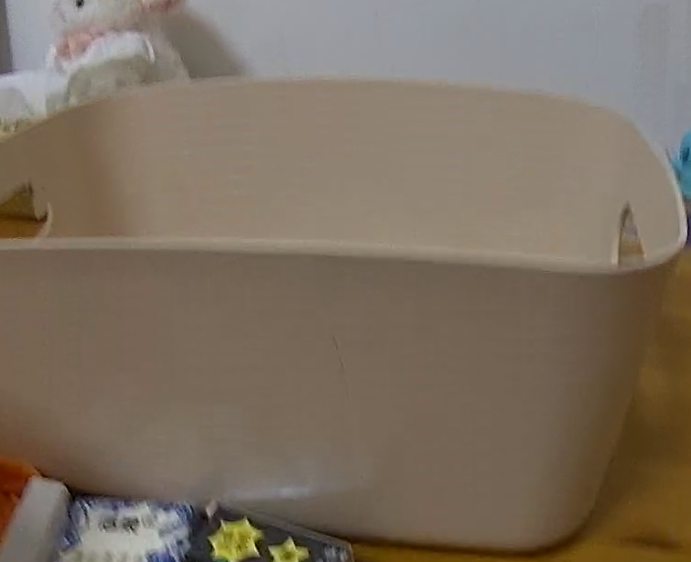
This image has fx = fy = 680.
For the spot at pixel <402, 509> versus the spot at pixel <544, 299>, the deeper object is the spot at pixel <402, 509>.
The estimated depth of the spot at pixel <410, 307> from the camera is 0.163 metres.
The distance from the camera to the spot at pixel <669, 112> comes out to 0.582 metres.
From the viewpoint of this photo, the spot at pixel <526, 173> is 0.336 metres away.
